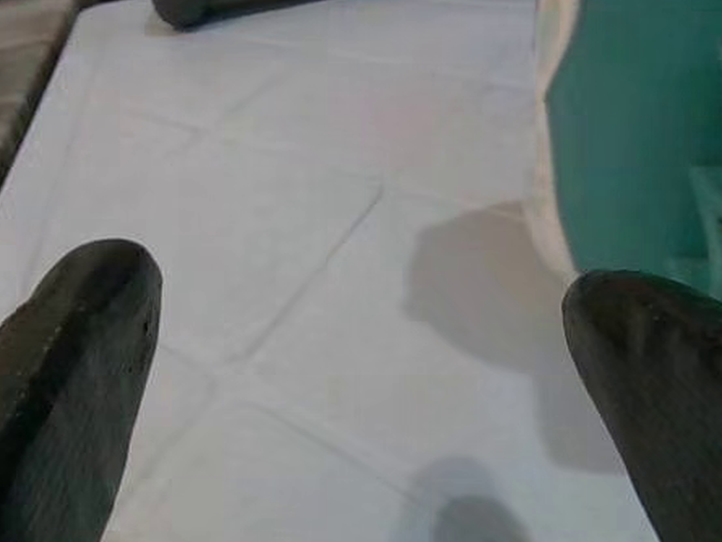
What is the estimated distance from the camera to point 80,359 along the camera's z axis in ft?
0.225

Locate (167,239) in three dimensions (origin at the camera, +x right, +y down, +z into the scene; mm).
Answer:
(-73, -12, 240)

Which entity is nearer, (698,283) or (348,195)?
(698,283)

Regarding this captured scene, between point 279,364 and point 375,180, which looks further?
point 375,180

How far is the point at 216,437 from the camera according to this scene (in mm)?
167

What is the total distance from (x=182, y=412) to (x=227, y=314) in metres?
0.039

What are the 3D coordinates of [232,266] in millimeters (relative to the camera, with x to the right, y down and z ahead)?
(-45, -2, 223)

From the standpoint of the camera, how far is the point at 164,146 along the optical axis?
0.301 metres

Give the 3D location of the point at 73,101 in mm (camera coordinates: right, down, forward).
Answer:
(-164, -97, 359)

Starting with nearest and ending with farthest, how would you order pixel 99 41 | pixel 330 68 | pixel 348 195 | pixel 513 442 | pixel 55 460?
pixel 55 460, pixel 513 442, pixel 348 195, pixel 330 68, pixel 99 41

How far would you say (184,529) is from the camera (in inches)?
5.81

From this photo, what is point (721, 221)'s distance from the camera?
12.4 centimetres

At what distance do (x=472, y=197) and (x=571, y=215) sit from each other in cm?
8.6

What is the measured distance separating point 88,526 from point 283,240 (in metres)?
0.165

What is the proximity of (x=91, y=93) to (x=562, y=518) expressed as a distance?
33.6 centimetres

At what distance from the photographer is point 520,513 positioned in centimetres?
14.5

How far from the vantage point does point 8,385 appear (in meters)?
0.062

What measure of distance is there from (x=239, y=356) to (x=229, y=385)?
1.1cm

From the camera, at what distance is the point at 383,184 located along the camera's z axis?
258 mm

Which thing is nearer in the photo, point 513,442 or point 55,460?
point 55,460

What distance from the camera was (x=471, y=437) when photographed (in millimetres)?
162

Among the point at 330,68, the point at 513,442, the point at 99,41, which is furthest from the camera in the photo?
the point at 99,41

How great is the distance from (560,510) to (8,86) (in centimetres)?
38.1
